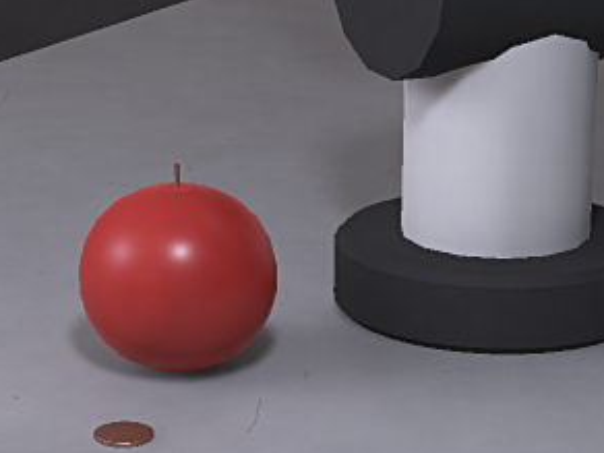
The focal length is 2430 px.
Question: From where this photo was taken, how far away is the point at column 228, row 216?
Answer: about 99.0 cm

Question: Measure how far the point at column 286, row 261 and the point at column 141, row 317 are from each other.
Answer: about 19.7 cm

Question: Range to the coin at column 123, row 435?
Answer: about 93.8 cm

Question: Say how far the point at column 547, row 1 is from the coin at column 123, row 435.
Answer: about 25.5 cm

